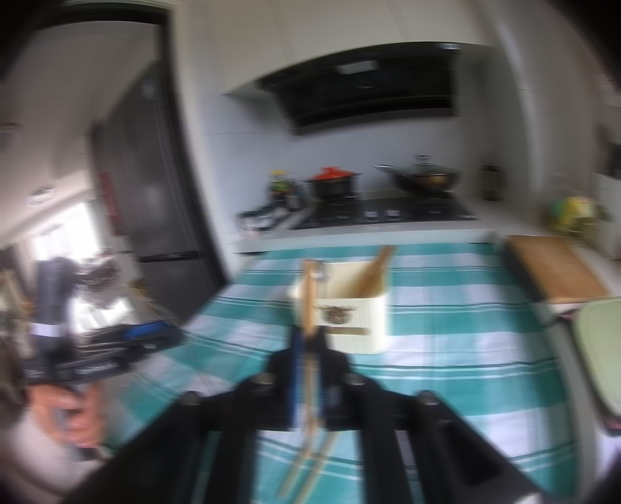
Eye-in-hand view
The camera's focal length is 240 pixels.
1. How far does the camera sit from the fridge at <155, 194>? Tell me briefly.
Estimated at 100.2 cm.
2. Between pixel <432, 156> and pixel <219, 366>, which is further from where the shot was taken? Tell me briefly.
Pixel <432, 156> is the more distant one.
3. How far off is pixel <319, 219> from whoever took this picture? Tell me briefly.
Around 104.2 cm.
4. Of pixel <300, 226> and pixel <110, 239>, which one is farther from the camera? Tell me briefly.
Pixel <110, 239> sits farther back.
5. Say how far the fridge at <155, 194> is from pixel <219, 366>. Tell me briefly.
Best guess: 100.1 cm.
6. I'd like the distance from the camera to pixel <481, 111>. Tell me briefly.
Around 78.6 cm.
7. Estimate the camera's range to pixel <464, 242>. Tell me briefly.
The depth is 66.2 cm.
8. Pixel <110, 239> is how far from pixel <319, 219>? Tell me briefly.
Looks like 314.3 cm.
